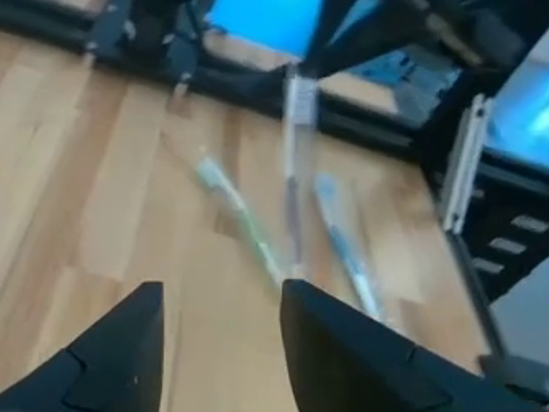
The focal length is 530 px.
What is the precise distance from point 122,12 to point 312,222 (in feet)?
1.108

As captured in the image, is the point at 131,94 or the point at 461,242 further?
the point at 461,242

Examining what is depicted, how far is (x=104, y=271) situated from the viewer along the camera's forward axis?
37.5 cm

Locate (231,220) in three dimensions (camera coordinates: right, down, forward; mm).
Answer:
(-39, 13, 474)

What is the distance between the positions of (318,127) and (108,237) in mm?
327

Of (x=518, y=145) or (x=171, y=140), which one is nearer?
(x=171, y=140)

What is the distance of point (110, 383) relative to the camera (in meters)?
0.062

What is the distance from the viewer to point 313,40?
0.356 meters

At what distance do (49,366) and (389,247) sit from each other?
19.54 inches

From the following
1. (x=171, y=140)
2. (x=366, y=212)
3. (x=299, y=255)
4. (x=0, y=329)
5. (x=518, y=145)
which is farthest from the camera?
(x=518, y=145)

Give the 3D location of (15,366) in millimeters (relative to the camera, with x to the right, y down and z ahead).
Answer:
(-155, 97, 297)

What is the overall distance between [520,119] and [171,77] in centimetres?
302.7

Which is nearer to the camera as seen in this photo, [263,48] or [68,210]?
[68,210]

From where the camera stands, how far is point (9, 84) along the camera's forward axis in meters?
0.479

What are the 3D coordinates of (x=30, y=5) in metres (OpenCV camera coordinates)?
(-0.279, -0.231, 0.569)

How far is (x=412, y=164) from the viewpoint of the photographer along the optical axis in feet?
2.242

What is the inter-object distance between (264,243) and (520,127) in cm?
298.1

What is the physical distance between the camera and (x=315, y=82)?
1.184ft

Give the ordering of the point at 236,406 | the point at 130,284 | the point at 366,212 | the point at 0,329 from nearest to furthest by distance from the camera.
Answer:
1. the point at 0,329
2. the point at 236,406
3. the point at 130,284
4. the point at 366,212

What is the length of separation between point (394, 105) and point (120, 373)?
28.85 inches

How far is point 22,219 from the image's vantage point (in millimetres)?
376

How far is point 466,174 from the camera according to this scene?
0.623 m

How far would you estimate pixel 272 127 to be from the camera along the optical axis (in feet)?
2.029
